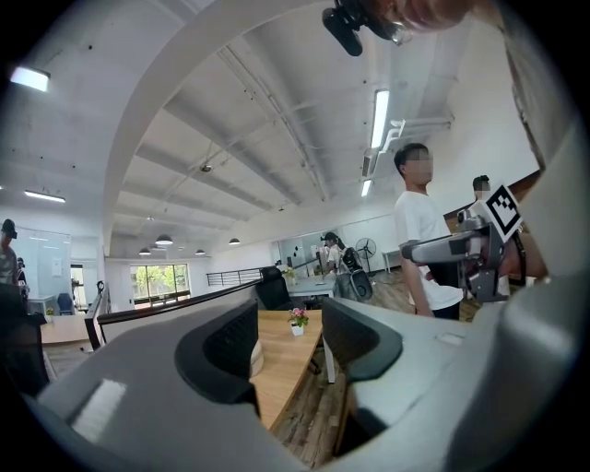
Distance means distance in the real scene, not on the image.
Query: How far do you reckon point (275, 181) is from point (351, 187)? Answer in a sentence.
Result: My estimate is 2.92m.
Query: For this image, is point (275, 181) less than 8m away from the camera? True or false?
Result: true
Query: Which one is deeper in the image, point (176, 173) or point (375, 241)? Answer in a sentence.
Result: I'd go with point (375, 241).
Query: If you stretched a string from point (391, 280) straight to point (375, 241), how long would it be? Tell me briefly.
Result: Around 1.74m.
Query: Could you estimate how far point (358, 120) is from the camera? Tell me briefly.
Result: Depth: 2.07m.
